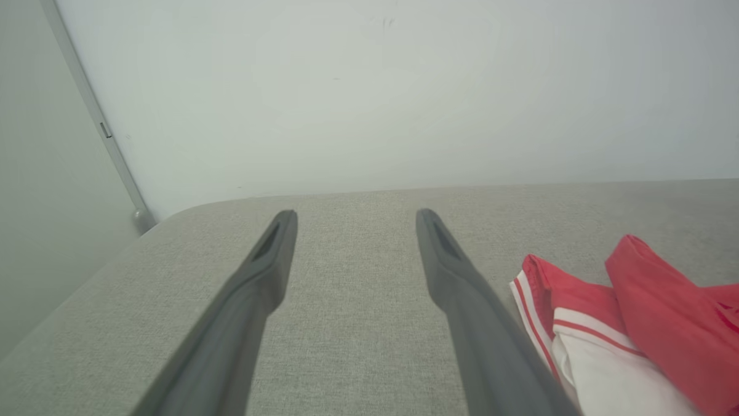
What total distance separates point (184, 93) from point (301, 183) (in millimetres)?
313

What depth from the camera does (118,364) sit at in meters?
0.243

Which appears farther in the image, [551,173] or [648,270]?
[551,173]

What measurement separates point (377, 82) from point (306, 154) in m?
0.221

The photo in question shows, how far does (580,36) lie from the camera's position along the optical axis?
521mm

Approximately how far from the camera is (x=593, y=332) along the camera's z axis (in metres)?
0.200

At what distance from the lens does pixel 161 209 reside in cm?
79.1

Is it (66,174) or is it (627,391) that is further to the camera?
(66,174)

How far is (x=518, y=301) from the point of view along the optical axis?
0.800 ft

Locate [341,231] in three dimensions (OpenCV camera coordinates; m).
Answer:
(-0.036, 0.029, 0.382)

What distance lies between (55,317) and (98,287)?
0.048 metres

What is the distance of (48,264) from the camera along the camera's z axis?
1.800 feet

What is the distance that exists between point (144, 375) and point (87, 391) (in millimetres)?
46

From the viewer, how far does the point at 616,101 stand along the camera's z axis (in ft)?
1.871

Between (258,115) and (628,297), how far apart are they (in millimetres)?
659

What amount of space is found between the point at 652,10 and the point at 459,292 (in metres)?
0.738

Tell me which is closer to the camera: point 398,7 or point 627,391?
point 627,391

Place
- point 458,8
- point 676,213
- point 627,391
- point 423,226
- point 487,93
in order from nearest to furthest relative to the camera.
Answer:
point 423,226 < point 627,391 < point 676,213 < point 458,8 < point 487,93

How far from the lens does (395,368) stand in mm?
221

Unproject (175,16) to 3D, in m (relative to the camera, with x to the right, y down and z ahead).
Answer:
(-0.377, -0.372, 0.552)

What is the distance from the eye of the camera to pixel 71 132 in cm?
58.9

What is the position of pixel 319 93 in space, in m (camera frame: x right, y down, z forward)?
(-0.103, -0.235, 0.607)

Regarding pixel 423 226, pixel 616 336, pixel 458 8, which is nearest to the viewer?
pixel 423 226
